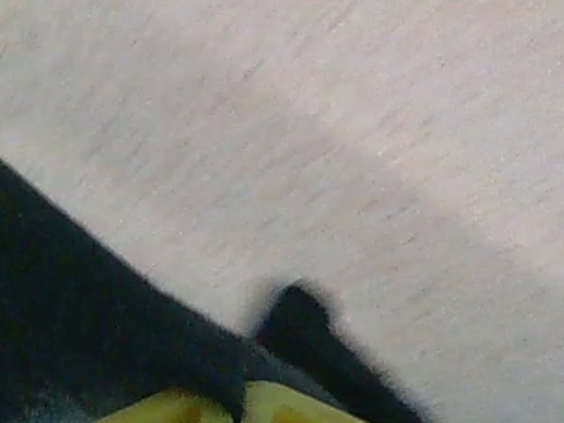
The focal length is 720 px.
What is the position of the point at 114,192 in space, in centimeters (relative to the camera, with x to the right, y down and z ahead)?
(-6.4, -0.7, 27.2)

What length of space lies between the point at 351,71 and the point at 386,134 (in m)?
0.034

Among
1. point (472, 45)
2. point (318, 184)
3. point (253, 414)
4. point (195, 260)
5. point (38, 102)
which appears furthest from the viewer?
point (472, 45)

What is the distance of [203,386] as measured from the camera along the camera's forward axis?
0.086 m

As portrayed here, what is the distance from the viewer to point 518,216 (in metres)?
0.383

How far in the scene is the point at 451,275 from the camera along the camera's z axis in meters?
0.357

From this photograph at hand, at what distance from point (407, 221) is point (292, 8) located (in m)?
0.112

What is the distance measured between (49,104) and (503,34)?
0.812ft

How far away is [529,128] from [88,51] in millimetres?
241

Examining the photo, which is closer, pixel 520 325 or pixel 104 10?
pixel 104 10

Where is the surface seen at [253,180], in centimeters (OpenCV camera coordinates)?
(-1.2, -1.3, 30.4)

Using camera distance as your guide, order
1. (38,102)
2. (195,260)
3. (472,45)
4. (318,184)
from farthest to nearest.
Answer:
(472,45) > (318,184) > (195,260) > (38,102)

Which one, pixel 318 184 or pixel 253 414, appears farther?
pixel 318 184

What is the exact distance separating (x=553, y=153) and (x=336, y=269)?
157 mm

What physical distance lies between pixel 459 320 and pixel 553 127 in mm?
125

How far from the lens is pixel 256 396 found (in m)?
0.085

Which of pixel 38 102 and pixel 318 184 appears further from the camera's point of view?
pixel 318 184

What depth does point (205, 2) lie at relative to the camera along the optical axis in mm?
297

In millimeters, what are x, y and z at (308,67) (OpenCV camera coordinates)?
(12, -65, 322)

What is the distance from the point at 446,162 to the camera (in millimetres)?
360

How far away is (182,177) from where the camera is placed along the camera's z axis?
28.7cm

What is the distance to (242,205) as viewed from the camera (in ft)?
0.985

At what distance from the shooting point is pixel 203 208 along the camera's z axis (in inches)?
11.46
